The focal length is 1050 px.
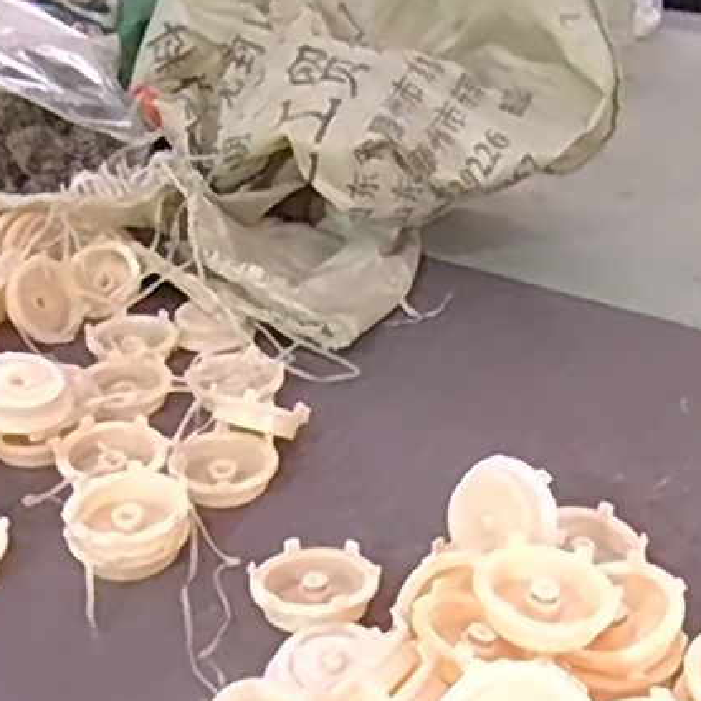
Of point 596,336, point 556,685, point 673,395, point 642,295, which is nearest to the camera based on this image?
point 556,685

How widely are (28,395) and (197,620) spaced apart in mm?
174

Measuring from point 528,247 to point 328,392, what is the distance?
1.162 feet

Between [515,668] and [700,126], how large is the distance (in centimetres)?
96.6

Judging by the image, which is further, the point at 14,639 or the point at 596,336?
the point at 596,336

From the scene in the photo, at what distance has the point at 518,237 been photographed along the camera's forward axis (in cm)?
96.1

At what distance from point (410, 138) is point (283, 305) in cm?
14.8

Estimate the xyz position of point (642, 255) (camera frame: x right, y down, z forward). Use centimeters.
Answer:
(25.7, -8.4, 91.1)

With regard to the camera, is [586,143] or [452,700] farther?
[586,143]

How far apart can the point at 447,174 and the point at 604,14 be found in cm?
17.1

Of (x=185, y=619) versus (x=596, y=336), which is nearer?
(x=185, y=619)

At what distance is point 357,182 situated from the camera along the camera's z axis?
28.49 inches

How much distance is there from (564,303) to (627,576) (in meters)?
0.38

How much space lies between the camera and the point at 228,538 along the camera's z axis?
53.5cm

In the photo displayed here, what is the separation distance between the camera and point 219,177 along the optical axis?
786 millimetres

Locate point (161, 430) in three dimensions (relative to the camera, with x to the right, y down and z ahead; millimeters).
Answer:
(-107, 46, 602)

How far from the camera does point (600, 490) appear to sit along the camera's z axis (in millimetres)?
596

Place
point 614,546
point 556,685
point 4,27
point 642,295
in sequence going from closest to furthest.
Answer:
1. point 556,685
2. point 614,546
3. point 642,295
4. point 4,27

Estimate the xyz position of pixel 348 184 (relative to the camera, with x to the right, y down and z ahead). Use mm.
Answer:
(-2, -115, 722)

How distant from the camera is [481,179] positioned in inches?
29.19

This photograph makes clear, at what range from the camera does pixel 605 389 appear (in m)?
0.69

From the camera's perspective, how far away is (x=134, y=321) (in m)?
0.71

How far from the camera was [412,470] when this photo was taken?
1.950 feet
